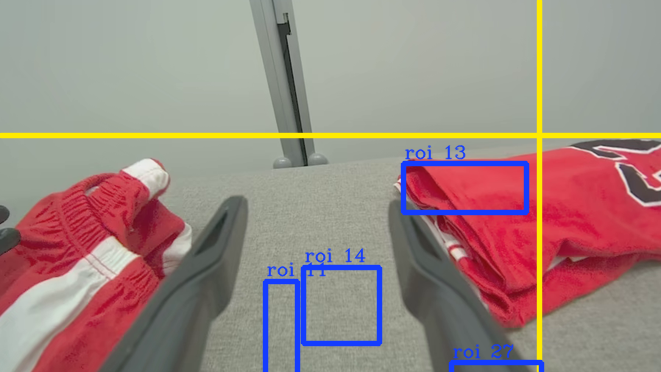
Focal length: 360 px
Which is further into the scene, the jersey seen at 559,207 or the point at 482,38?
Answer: the point at 482,38
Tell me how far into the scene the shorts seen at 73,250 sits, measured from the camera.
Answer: 18.5cm
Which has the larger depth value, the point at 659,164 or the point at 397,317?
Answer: the point at 659,164
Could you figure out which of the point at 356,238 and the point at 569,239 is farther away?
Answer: the point at 356,238
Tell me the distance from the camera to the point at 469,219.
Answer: 23.0cm
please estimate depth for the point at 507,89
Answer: 61.9cm
